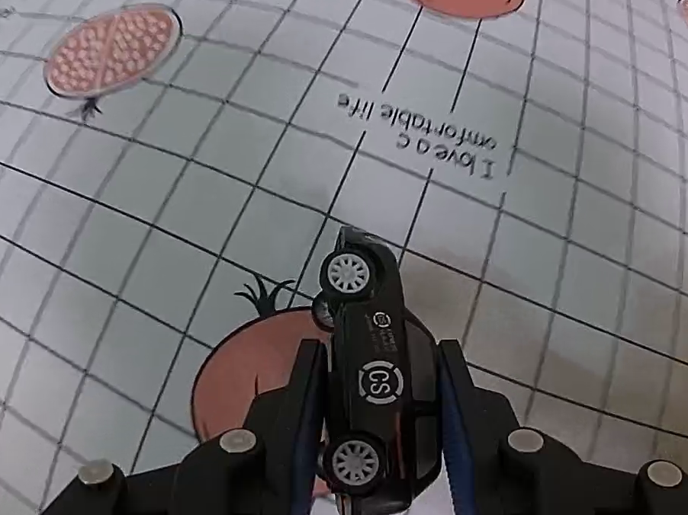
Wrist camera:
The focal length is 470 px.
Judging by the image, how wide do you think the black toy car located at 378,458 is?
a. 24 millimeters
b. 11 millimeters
a

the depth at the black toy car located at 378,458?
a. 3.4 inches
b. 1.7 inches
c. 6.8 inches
a

